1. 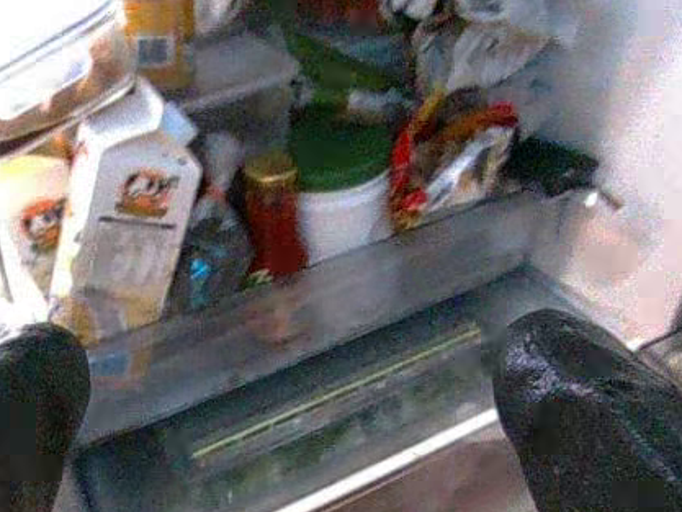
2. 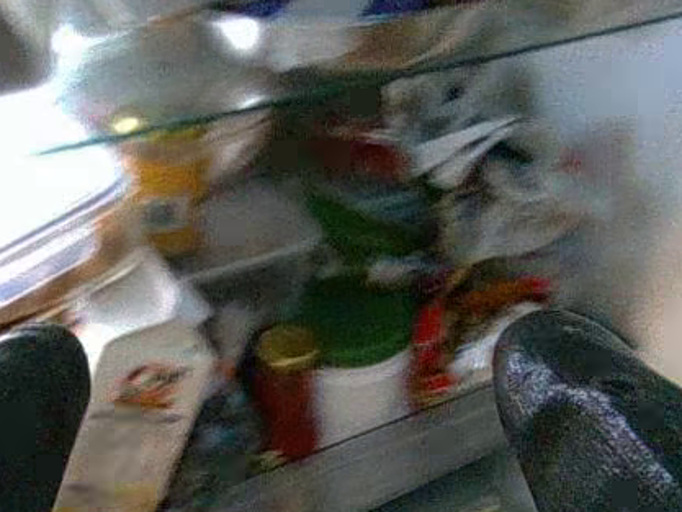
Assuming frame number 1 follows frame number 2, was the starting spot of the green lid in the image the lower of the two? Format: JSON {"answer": "yes"}
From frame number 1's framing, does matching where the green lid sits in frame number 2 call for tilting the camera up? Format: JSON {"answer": "yes"}
